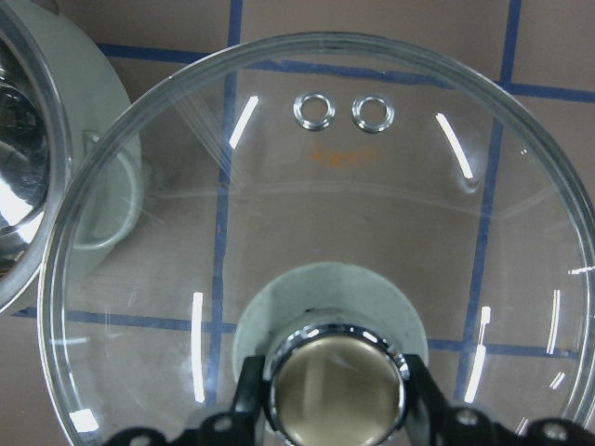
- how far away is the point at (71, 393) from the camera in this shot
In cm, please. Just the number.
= 18.6
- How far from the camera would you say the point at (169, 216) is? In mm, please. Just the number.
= 386
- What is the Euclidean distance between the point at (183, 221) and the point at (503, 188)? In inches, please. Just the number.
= 11.3
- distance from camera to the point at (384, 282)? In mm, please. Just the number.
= 160
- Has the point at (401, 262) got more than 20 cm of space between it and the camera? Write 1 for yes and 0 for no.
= 1
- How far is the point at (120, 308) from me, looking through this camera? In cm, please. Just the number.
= 37.6
